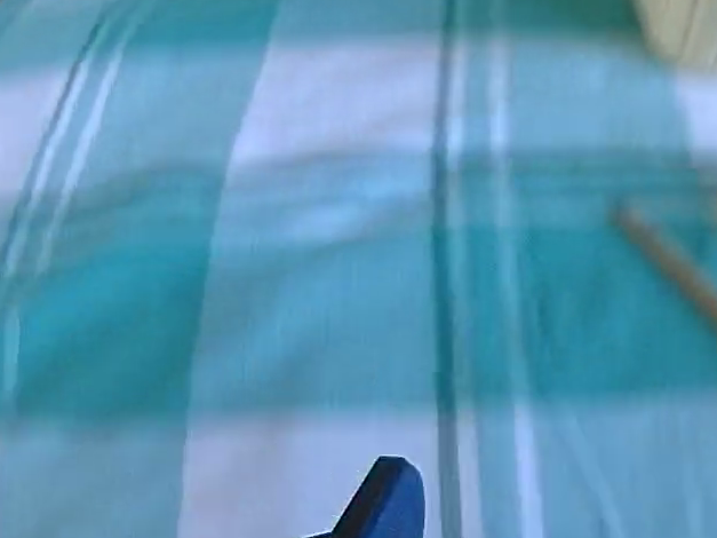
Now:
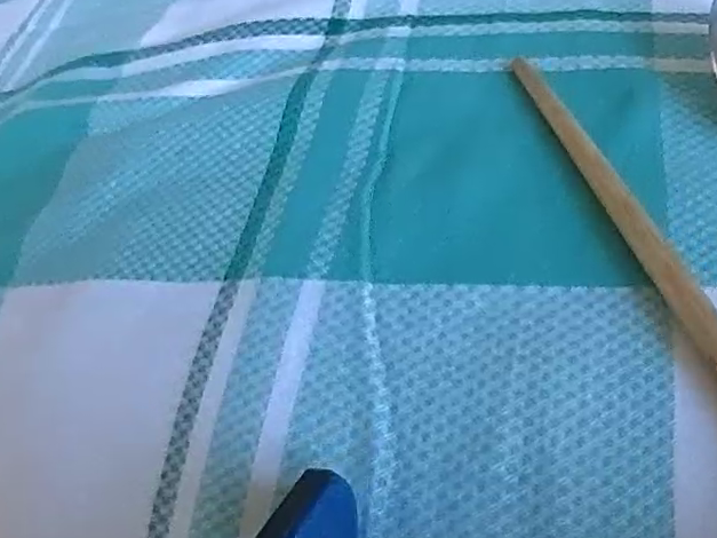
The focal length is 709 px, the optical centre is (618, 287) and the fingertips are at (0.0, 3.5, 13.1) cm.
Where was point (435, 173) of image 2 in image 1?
[585, 310]
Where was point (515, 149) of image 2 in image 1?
[639, 286]
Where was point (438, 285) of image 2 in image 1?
[620, 404]
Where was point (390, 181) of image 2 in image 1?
[552, 317]
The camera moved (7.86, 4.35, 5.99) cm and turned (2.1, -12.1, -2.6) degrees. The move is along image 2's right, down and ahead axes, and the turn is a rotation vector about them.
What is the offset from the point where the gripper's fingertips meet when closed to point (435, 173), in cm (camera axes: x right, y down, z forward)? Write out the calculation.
In image 1: (585, 310)
Lens distortion: small
Without the rotation = (585, 310) rotated by (-2.1, 12.1, 2.6) degrees = (734, 338)
Shift in x = 734 - 435 = 299 px
Pixels from centre = 734 - 618 = 116 px
Depth = (focal length · move right - pixels from centre · move ahead) / shift = (709 · 7.86 - 116 · 5.99) / 299 = (5572.74 - 694.84) / 299 = 4877.9 / 299 = 16.3 cm
Right of the camera = (x - centre x) · depth / focal length = (435 - 618) · 16.3 / 709 = -4.2 cm
Down from the camera = (y - centre y) · depth / focal length = (173 - 287) · 16.3 / 709 = -2.6 cm
From the fingertips = (right, down, depth) - fingertips = (-4.2, -2.6, 16.3) - (0.0, 3.5, 13.1) = (-4.2, -6.1, 3.2) cm
Would the fingertips close on that exact spot? no
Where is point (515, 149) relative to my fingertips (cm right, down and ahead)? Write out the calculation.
In image 1: (639, 286)
Lens distortion: small
Without the rotation = (639, 286) rotated by (-2.1, 12.1, 2.6) degrees = (792, 317)
Shift in x = 792 - 515 = 277 px
Pixels from centre = 792 - 618 = 174 px
Depth = (focal length · move right - pixels from centre · move ahead) / shift = (709 · 7.86 - 174 · 5.99) / 277 = (5572.74 - 1042.26) / 277 = 4530.48 / 277 = 16.4 cm
Right of the camera = (x - centre x) · depth / focal length = (515 - 618) · 16.4 / 709 = -2.4 cm
Down from the camera = (y - centre y) · depth / focal length = (149 - 287) · 16.4 / 709 = -3.2 cm
From the fingertips = (right, down, depth) - fingertips = (-2.4, -3.2, 16.4) - (0.0, 3.5, 13.1) = (-2.4, -6.7, 3.3) cm
Would the fingertips close on that exact spot? no
